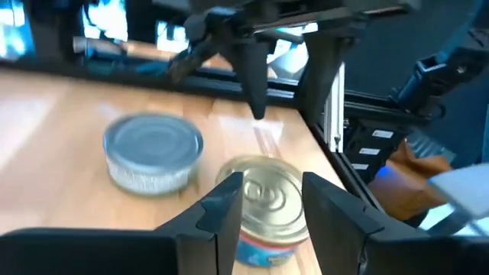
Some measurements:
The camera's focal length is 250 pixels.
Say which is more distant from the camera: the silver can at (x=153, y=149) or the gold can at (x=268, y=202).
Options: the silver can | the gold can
the silver can
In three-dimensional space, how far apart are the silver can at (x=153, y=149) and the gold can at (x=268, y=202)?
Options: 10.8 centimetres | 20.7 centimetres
10.8 centimetres
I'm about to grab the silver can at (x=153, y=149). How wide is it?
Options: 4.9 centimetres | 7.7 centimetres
7.7 centimetres
